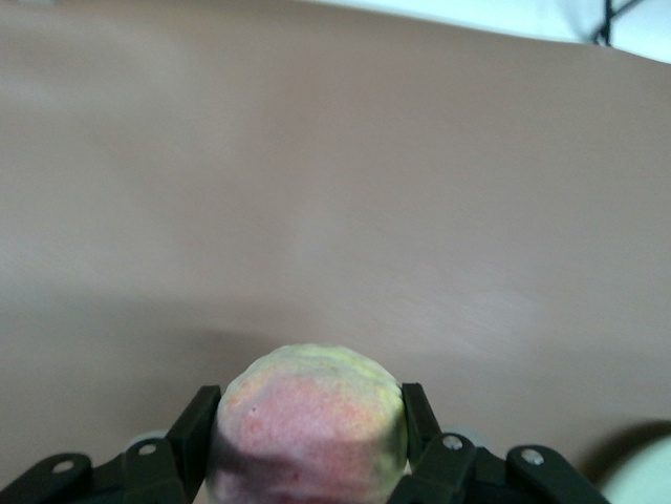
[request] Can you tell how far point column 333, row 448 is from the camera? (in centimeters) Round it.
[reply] Approximately 12 cm.
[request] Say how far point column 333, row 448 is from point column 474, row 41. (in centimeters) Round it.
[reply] Approximately 33 cm.
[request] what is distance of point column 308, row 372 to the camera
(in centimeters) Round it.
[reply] Approximately 13 cm.
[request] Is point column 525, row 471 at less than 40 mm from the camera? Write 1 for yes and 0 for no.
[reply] 0
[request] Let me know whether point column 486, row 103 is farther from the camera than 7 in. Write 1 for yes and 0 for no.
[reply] 1
